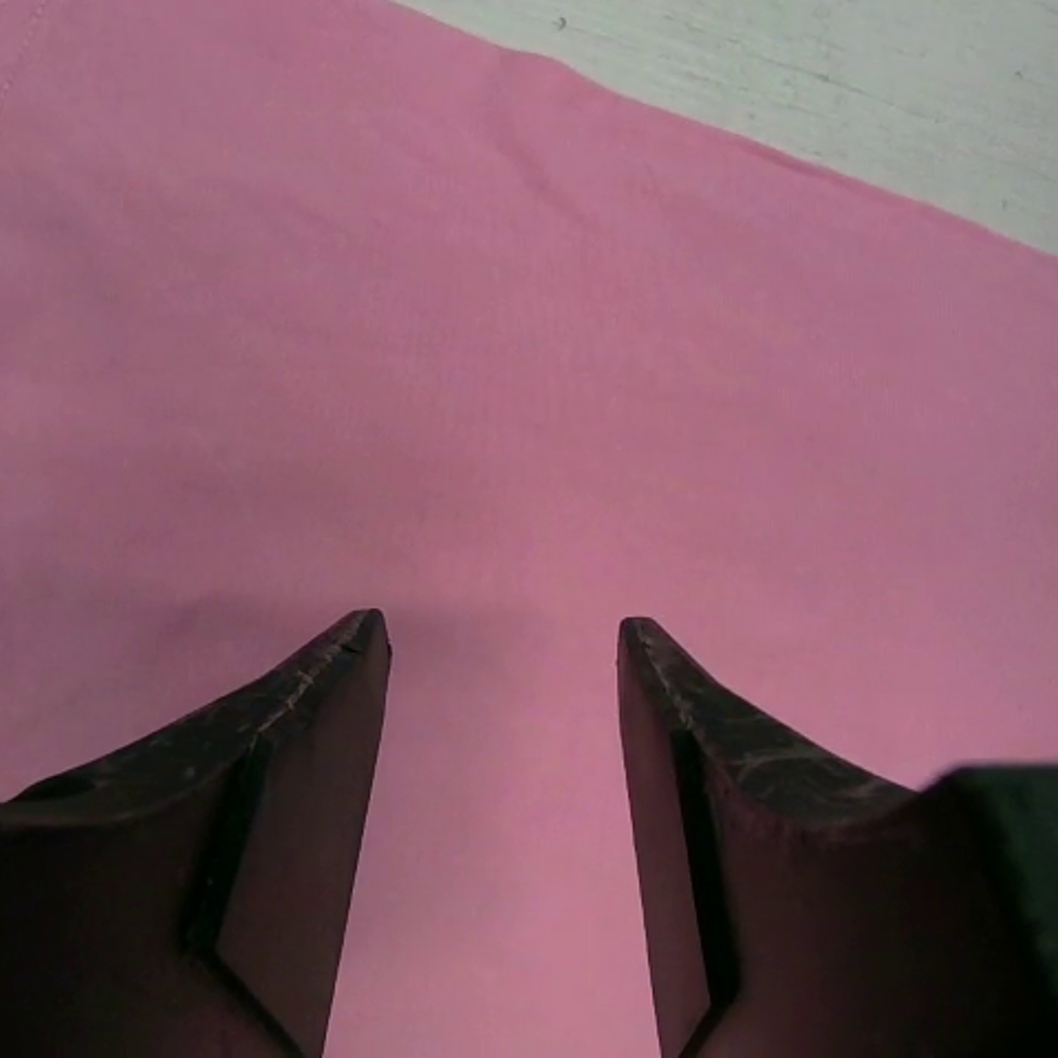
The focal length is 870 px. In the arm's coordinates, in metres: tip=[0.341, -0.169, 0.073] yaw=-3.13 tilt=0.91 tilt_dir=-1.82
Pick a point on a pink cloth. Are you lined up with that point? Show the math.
Pink cloth: pixel (278, 314)
Spot straight below the gripper: (433, 604)
Error right in the picture: about -0.035 m
Error up in the picture: about 0.065 m
Picture right, in the arm's axes = (cos(yaw), sin(yaw)) = (cos(-3.13), sin(-3.13)) = (-1.000, -0.012)
Picture up, in the arm's axes = (-sin(yaw), cos(yaw)) = (0.012, -1.000)
Move = error right * picture right + error up * picture up = -0.035 * (-1.000, -0.012) + 0.065 * (0.012, -1.000) = (0.036, -0.065) m
Target = tip + move = (0.341, -0.169) + (0.036, -0.065) = (0.377, -0.234) m
Distance to move = sqrt(0.036^2 + (-0.065)^2) = 0.074 m
Lined up (within 0.02 m)? 0.074 >= 0.02, so no
